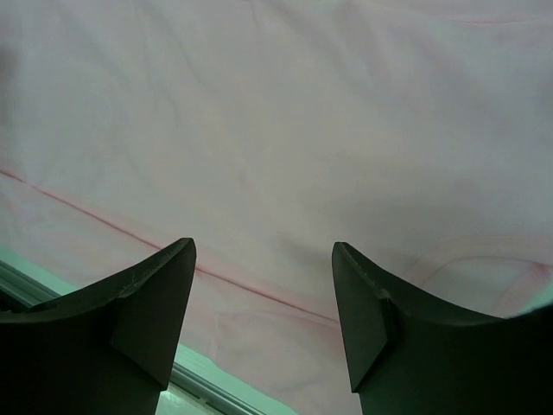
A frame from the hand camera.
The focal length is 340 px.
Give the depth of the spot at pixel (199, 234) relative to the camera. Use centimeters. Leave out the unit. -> 32.4
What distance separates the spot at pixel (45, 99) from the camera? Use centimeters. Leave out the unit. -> 38.4
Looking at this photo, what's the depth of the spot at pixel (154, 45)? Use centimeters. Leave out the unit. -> 30.4
